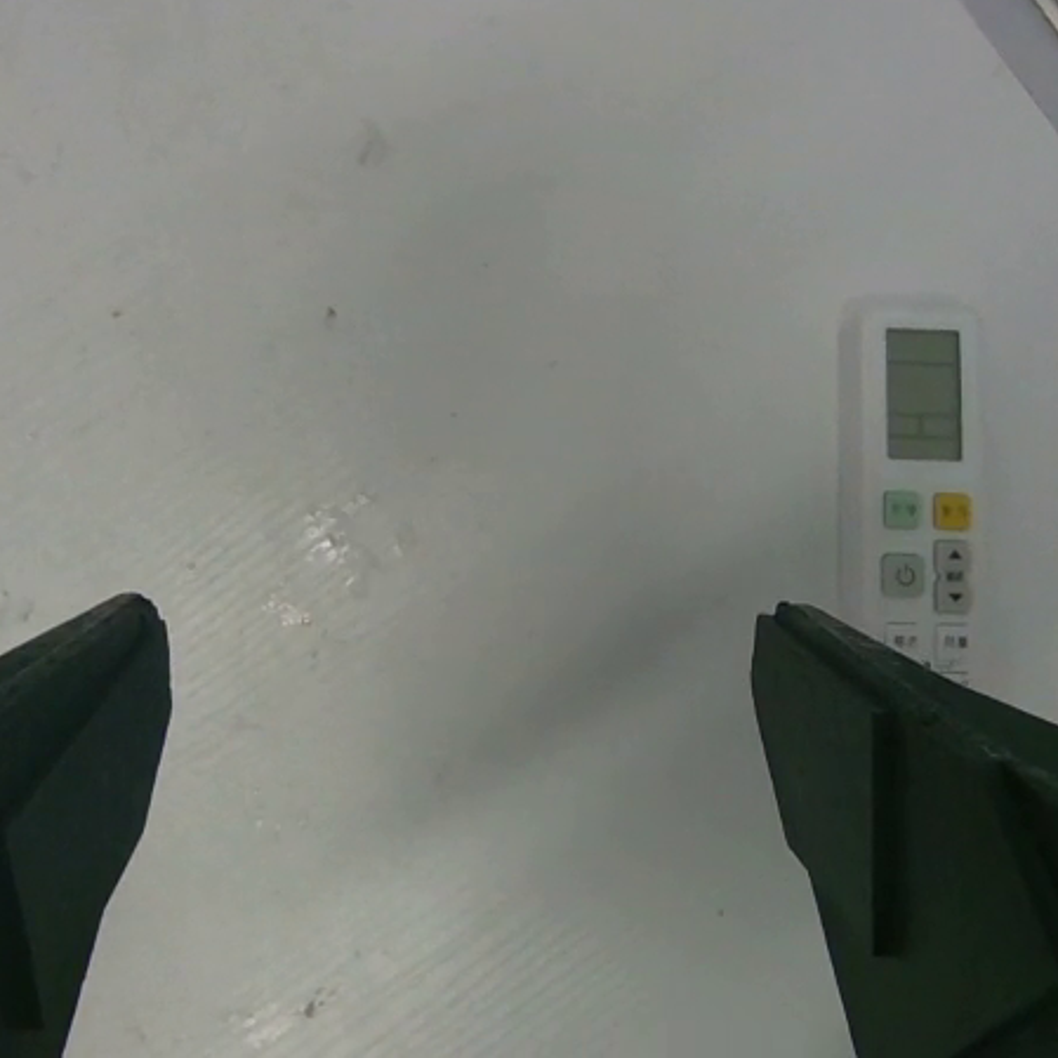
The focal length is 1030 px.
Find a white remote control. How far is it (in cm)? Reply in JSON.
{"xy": [915, 444], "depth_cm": 29.0}
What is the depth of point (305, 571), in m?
0.299
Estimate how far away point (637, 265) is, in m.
0.310
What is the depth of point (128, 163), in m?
0.311
